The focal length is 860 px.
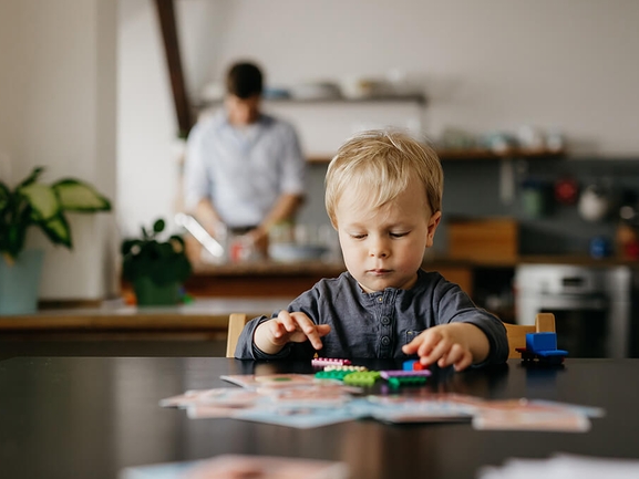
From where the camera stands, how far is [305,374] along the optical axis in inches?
38.9

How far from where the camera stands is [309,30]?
6.21m

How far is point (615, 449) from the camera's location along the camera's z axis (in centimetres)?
62

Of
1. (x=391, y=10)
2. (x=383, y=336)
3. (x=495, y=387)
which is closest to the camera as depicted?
(x=495, y=387)

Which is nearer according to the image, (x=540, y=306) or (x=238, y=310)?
(x=238, y=310)

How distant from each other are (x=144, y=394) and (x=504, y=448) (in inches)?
15.9

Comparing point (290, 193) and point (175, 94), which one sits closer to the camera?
point (290, 193)

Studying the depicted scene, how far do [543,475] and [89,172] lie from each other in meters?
2.31

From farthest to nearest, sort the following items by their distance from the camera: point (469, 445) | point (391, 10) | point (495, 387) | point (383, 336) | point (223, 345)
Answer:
point (391, 10)
point (223, 345)
point (383, 336)
point (495, 387)
point (469, 445)

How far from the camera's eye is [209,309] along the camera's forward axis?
257cm

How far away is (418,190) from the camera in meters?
1.25

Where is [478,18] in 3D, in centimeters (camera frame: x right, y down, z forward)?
(113, -157, 611)

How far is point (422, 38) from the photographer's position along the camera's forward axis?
20.3 feet

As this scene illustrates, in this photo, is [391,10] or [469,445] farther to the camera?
[391,10]

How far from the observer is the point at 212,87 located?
606 centimetres

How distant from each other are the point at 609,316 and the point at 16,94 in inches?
149

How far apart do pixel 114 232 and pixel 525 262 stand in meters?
3.33

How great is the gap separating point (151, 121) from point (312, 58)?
126cm

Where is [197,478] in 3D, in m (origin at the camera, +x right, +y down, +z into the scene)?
(-0.08, 0.15, 0.53)

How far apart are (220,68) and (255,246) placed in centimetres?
290

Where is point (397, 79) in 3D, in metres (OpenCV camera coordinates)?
(0.54, -1.12, 5.99)

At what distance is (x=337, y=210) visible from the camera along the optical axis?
1270 millimetres

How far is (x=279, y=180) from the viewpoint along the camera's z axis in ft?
14.8
